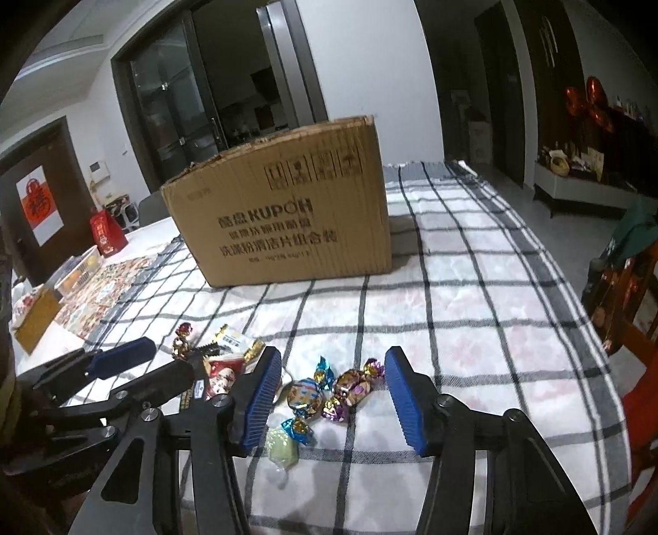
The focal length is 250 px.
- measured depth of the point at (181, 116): 128.3 centimeters.
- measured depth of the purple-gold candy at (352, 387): 15.7 centimeters.
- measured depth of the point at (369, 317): 22.1 centimeters.
